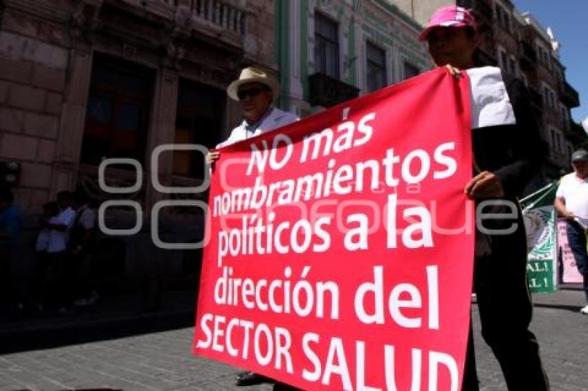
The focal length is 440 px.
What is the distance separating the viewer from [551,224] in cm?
714

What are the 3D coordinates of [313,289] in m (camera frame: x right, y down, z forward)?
(0.09, 0.43, 2.00)

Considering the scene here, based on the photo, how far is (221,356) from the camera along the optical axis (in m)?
2.41

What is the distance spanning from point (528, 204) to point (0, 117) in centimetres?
936

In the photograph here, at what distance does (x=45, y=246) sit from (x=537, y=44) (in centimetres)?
3880

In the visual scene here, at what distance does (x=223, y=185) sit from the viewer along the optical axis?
2.89 m

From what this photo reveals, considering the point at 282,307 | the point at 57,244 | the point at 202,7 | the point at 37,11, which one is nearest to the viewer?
the point at 282,307

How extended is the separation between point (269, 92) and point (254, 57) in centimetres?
988

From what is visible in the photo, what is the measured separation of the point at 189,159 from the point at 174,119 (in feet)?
3.65

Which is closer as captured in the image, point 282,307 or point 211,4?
point 282,307

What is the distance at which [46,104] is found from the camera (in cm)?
860

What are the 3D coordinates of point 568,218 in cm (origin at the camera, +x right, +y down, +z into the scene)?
(330, 28, 529)

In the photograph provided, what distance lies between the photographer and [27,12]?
8.42m

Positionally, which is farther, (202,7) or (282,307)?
(202,7)

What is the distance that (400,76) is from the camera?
717 inches

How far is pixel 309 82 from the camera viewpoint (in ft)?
46.6

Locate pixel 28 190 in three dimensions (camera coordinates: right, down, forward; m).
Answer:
(-4.92, -0.10, 8.16)

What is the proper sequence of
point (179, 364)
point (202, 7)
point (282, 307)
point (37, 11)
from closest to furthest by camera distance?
point (282, 307) < point (179, 364) < point (37, 11) < point (202, 7)

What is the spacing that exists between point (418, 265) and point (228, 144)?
1735 mm

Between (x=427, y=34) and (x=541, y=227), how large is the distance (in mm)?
6252

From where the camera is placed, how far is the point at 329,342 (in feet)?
6.10

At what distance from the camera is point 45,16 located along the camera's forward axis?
865 cm

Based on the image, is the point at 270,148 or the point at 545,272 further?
the point at 545,272
